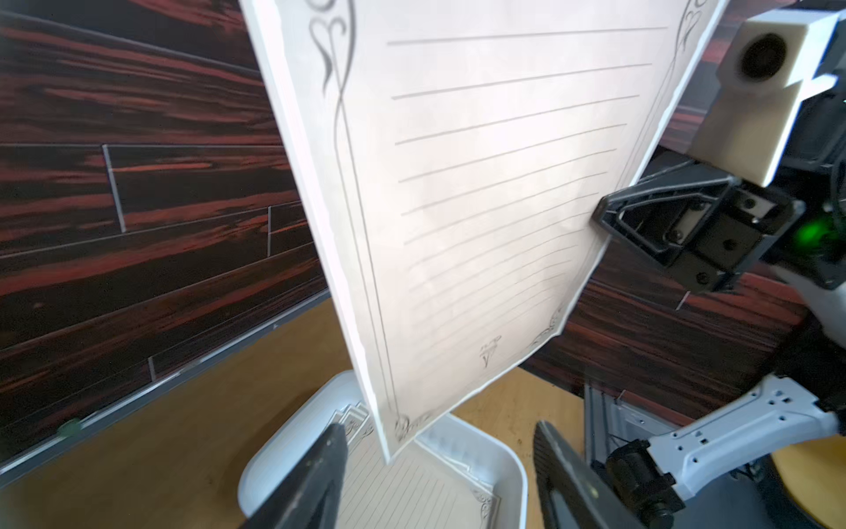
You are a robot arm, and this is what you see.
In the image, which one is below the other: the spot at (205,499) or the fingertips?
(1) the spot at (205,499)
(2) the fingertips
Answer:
1
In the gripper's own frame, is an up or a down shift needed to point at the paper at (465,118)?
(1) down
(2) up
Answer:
2
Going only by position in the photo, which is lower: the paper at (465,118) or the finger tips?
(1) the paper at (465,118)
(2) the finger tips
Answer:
2
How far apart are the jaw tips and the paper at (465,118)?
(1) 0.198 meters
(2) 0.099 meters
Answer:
2
